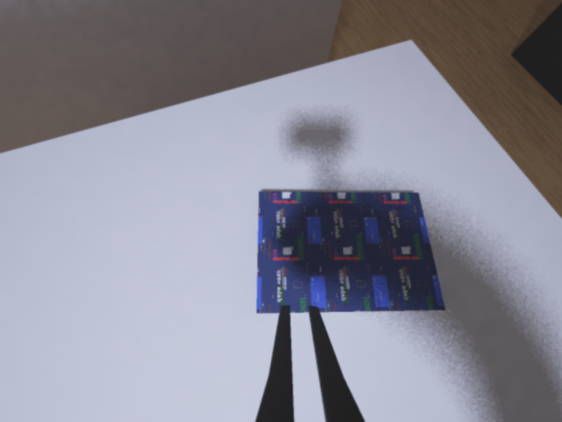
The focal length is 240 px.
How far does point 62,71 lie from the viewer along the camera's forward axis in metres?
0.460

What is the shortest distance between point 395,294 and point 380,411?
110 millimetres

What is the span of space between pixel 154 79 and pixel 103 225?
0.413 metres

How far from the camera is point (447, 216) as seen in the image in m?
0.306

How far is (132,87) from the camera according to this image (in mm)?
539

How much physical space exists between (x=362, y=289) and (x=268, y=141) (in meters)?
0.219

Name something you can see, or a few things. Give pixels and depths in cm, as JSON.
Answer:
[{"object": "book", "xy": [344, 253], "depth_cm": 26.8}]

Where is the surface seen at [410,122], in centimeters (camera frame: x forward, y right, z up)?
(35.6, 18.9, 12.9)

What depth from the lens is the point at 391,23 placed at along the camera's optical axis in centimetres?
155.8

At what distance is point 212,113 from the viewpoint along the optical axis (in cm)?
34.4

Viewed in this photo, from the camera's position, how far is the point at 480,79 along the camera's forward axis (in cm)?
142.2

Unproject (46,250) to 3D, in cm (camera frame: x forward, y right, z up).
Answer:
(26.9, -25.8, -4.3)

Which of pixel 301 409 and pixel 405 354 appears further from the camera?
pixel 405 354

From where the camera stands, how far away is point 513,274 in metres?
0.285

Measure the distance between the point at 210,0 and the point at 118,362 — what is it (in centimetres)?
58.1

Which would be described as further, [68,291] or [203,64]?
[203,64]

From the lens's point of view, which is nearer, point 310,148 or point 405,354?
point 405,354

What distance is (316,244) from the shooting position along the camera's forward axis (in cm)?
27.0
